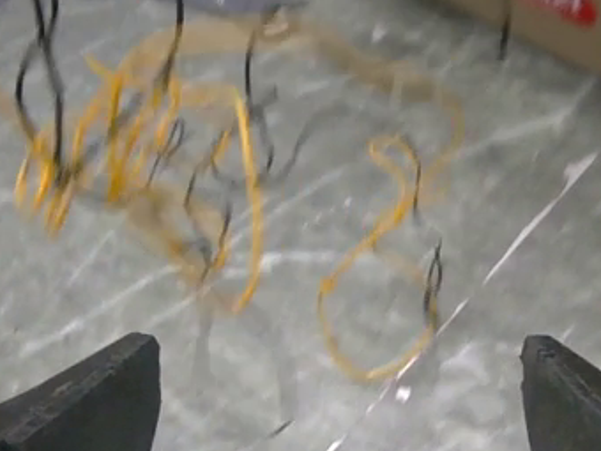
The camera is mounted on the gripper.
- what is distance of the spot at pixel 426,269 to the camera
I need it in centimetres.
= 43.0
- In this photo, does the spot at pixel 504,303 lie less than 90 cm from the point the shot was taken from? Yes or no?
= Yes.
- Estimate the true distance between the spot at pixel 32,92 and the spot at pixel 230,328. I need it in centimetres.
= 28.8
